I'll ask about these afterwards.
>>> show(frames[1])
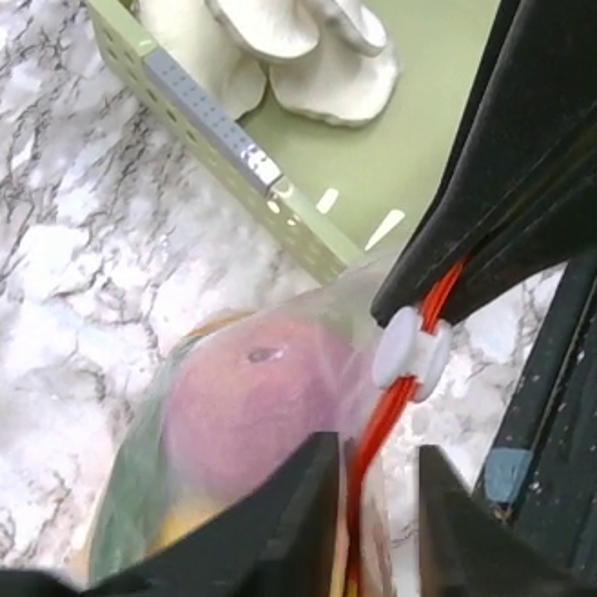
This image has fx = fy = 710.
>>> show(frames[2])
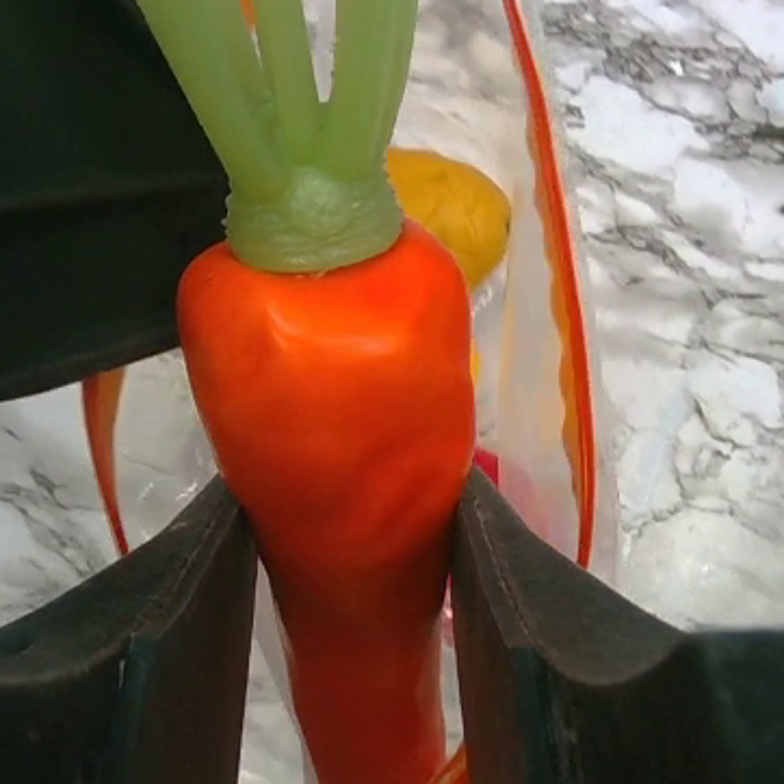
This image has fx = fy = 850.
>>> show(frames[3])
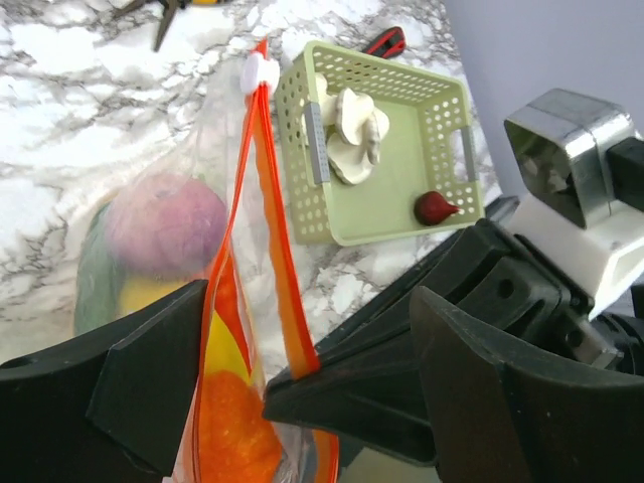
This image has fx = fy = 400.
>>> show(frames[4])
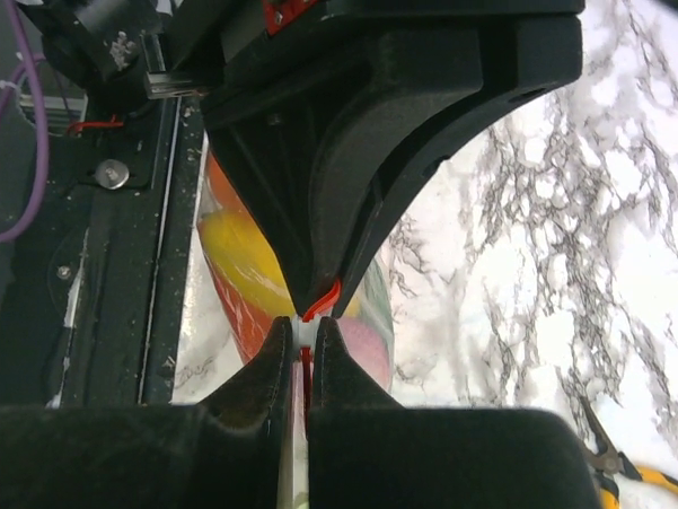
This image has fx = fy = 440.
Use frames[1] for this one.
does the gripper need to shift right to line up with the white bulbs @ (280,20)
no

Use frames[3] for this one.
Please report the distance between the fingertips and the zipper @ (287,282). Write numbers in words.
two centimetres

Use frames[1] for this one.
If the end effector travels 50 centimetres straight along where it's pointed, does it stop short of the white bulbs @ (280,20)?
no

